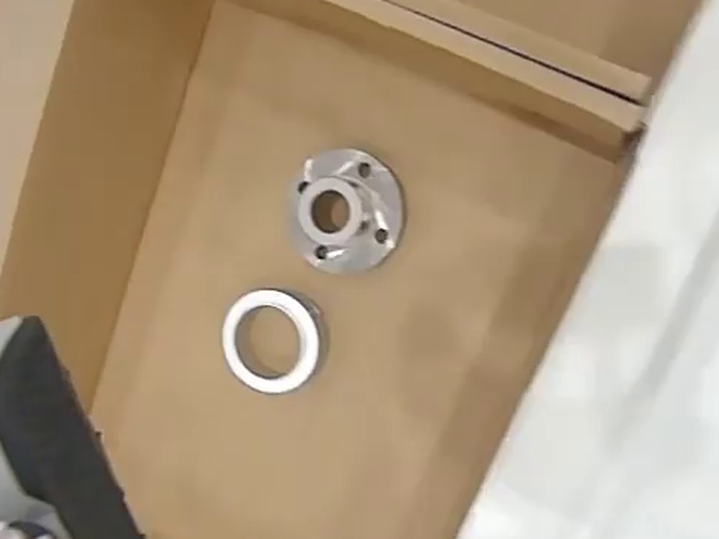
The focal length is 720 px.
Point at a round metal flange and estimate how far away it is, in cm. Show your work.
Pixel: (349, 200)
Opposite edges: (346, 149), (346, 271)
Span in the image = 271 - 149 = 122 px
True span ≈ 5.4 cm
Depth = focal length × true span / span in the image = 720 × 5.4 / 122 = 31.9 cm
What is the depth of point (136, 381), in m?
0.377
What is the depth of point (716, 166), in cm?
28.6
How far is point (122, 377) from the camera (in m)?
0.379
